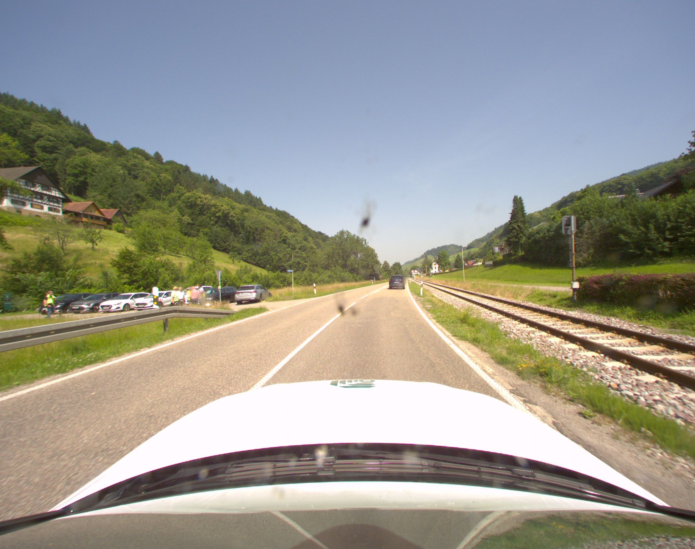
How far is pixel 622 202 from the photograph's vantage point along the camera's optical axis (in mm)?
45425

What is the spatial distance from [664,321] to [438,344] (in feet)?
24.9

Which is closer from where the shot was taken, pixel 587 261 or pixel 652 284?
pixel 652 284

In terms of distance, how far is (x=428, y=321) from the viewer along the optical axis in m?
9.48

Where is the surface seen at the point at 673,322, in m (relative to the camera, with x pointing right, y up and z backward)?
(9.40, -1.36, -7.91)

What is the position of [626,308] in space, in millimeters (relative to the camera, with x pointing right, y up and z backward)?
(10007, -1203, -9844)

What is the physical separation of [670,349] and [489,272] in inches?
2763

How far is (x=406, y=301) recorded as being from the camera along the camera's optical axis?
16.8 metres

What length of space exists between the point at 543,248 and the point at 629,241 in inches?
833

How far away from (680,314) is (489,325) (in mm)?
5803

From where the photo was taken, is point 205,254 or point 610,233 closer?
point 610,233

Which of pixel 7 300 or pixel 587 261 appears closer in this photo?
pixel 7 300

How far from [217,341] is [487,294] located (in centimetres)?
1994

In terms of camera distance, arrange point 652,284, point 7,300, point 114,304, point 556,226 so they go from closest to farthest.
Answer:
point 652,284, point 114,304, point 7,300, point 556,226

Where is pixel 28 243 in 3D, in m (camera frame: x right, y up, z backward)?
(-65.20, 6.18, -56.54)

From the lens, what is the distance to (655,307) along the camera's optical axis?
888cm

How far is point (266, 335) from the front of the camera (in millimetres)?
7617

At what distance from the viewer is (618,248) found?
4109 cm

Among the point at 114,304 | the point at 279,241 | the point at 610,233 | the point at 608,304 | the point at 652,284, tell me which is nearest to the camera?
the point at 652,284

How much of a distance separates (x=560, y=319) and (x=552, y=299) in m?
7.49

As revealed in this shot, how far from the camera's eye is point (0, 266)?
4238 centimetres

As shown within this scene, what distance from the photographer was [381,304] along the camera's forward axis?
15673 millimetres

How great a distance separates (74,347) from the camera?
25.4 ft
